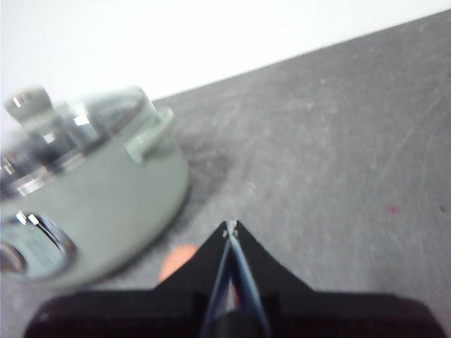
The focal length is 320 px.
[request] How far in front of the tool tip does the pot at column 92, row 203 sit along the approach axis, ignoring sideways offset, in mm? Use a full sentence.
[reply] Measured along the approach axis, the fingertips are short of the pot at column 92, row 203 by 153 mm.
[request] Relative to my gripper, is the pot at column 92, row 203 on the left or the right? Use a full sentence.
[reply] From the hand's current position, the pot at column 92, row 203 is to the left.
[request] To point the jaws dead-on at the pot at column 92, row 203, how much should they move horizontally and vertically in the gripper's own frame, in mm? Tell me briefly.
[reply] Shift 130 mm left and 68 mm down.
